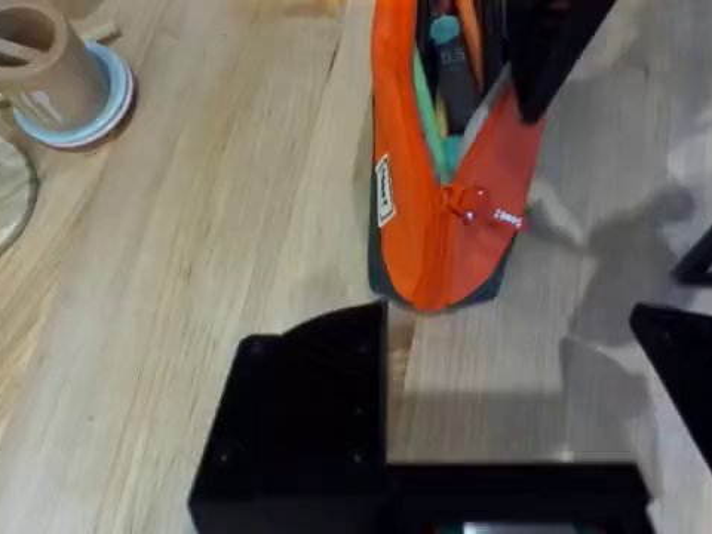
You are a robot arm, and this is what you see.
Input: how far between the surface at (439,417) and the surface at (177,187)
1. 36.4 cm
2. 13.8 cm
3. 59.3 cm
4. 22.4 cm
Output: 4.
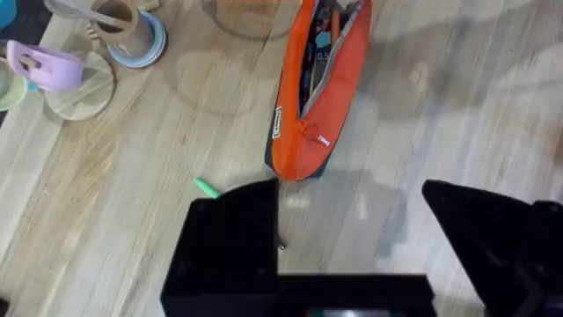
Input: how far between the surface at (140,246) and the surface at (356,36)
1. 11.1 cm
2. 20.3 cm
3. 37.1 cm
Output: 3.
